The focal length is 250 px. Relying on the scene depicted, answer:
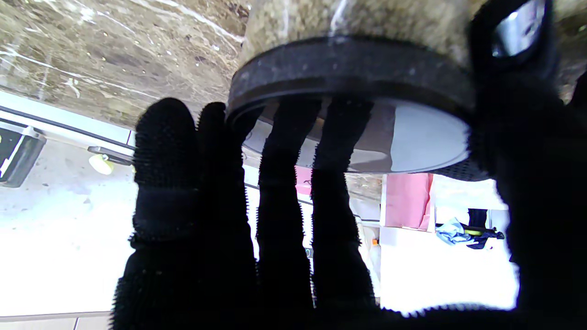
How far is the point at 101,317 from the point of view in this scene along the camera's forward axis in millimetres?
474

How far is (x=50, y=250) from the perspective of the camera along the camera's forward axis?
44.2cm

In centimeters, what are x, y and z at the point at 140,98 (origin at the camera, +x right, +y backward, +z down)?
(-18.1, -31.3, -8.2)

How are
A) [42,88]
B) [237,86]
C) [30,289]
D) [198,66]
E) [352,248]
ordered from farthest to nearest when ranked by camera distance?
[30,289] > [42,88] > [198,66] > [352,248] > [237,86]

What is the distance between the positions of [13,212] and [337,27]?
0.61m

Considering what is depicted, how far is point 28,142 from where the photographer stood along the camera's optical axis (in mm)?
449

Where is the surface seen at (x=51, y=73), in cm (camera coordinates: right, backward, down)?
(-26.8, -28.2, -10.4)

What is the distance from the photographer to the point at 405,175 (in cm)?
37.2

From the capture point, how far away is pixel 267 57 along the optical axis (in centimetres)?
7.0

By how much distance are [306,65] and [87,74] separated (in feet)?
1.02

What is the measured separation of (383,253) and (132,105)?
108.6cm

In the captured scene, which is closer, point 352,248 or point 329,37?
point 329,37

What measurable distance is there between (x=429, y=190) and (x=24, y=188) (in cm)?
67.7

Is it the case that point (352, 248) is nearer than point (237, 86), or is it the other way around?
point (237, 86)

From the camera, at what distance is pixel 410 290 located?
43.29 inches

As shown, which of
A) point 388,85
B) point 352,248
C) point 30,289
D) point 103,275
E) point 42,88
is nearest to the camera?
point 388,85

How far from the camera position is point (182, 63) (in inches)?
8.68

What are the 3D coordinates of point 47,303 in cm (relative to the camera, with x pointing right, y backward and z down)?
(-41.3, -42.7, 24.3)

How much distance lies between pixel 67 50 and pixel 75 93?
13.0cm

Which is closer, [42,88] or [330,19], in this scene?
[330,19]

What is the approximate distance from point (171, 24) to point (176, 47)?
1.05 inches

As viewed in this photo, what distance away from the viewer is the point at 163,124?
66 millimetres

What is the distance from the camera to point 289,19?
6.7cm
